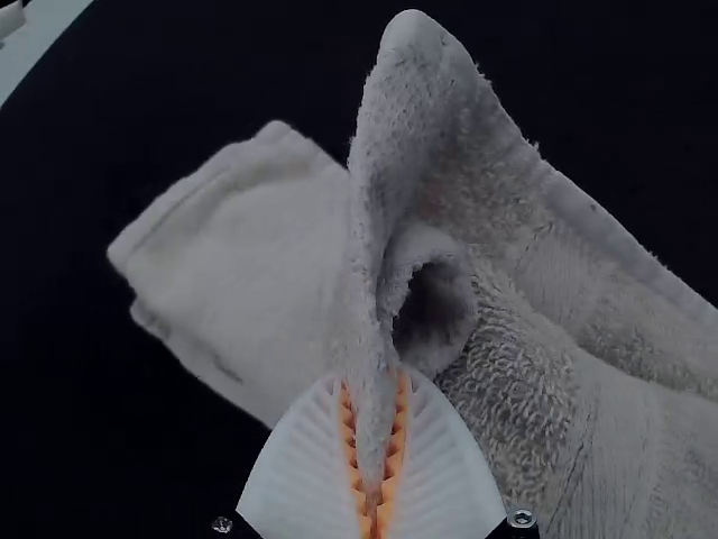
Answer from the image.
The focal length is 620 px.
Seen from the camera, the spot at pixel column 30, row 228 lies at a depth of 358 mm.
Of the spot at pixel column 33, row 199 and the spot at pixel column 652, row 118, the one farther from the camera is the spot at pixel column 33, row 199.
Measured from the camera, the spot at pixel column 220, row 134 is 331 mm away.
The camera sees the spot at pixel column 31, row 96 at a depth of 450 mm.
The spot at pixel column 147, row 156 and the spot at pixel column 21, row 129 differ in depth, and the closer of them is the spot at pixel column 147, row 156.
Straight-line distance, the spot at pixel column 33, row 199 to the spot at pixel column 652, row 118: 388 mm.
